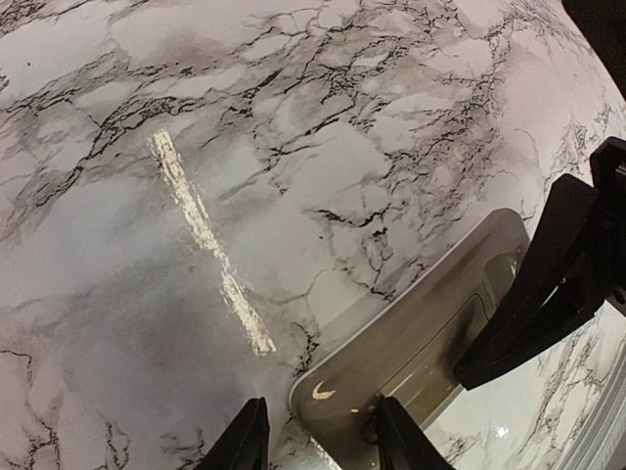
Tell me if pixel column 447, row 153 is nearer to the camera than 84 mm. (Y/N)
N
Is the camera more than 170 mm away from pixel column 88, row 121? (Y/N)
N
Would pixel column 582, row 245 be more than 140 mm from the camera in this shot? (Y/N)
N
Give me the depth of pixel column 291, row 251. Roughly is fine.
The depth at pixel column 291, row 251 is 114 mm.
